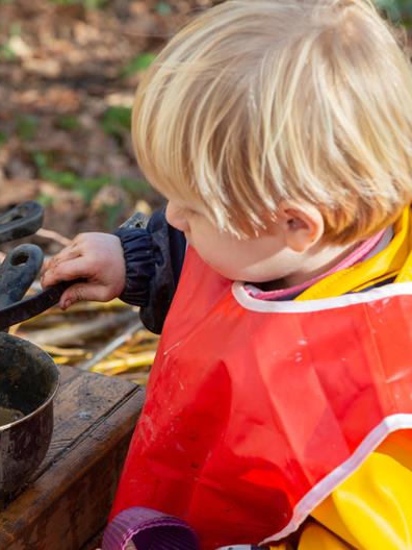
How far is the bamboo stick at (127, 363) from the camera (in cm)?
297.9
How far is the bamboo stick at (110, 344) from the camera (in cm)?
292.0
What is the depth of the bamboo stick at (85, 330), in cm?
312.9
